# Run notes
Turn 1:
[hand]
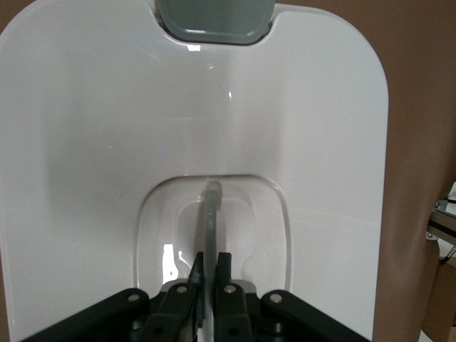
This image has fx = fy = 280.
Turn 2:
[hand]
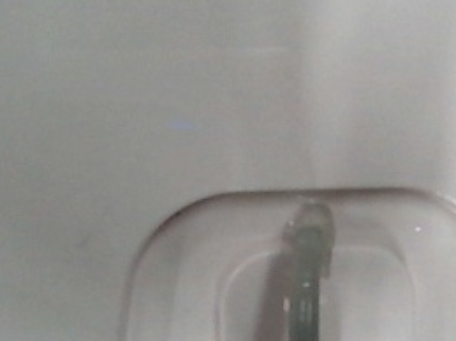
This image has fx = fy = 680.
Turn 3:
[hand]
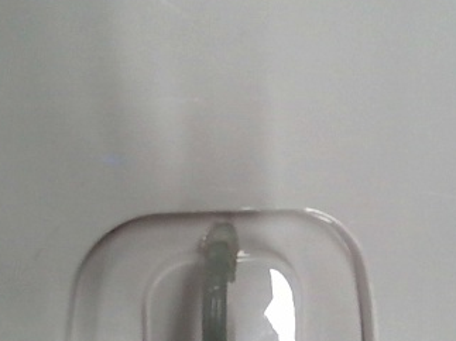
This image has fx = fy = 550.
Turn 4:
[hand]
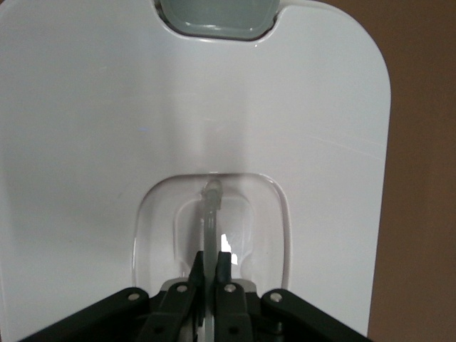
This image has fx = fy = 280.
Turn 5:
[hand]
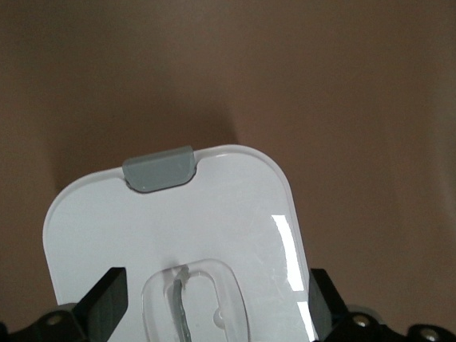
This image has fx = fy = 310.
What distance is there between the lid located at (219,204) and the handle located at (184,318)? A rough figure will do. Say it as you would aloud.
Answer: Four inches.
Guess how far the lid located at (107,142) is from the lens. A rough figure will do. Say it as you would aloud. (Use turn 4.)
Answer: Six inches.
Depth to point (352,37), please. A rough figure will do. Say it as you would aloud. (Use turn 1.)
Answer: Six inches.
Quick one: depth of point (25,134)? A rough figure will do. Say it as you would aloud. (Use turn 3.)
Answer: Seven inches.
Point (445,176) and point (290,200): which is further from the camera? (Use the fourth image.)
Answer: Point (445,176).
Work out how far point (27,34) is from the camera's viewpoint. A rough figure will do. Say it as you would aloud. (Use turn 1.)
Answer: Five inches.
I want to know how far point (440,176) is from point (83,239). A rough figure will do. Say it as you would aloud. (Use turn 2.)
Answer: Four inches.
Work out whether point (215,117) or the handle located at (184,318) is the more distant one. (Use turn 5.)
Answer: Point (215,117).
